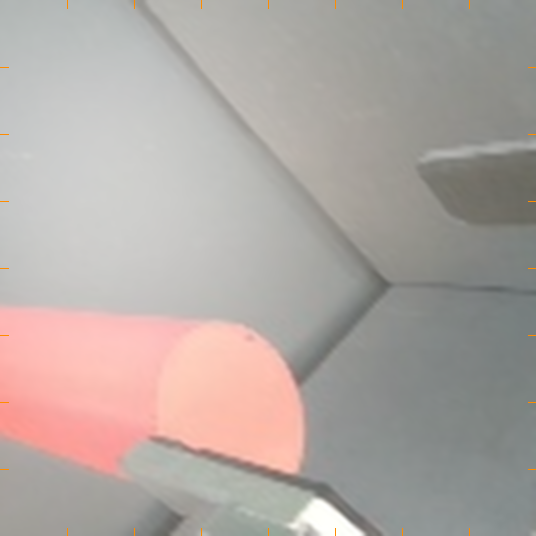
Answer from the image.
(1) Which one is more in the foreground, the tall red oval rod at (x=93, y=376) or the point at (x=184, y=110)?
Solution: The tall red oval rod at (x=93, y=376)
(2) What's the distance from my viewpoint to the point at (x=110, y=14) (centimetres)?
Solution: Approximately 32.5 cm
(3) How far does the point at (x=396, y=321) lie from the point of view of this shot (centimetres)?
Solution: Approximately 40.6 cm
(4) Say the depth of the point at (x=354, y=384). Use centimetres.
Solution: Approximately 38.3 cm
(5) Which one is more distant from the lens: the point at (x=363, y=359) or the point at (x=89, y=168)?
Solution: The point at (x=363, y=359)
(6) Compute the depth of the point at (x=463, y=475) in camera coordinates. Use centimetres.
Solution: Approximately 36.0 cm
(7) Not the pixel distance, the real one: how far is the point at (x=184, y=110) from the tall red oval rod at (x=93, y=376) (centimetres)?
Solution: Approximately 21.0 cm
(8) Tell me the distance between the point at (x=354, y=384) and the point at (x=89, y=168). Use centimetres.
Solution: Approximately 16.9 cm
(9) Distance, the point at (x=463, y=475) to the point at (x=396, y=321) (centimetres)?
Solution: Approximately 9.5 cm
